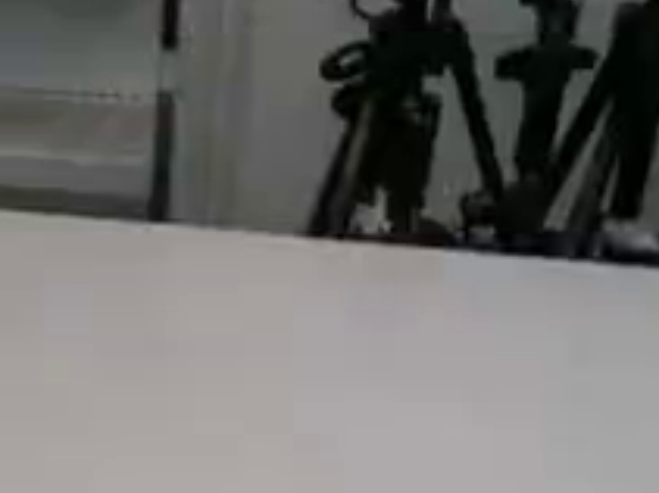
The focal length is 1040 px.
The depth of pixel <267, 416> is 40 centimetres.
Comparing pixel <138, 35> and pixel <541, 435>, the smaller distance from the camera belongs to pixel <541, 435>.
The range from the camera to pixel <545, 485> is 38 centimetres.
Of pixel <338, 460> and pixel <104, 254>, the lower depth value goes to pixel <338, 460>.
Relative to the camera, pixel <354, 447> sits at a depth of 39 centimetres.
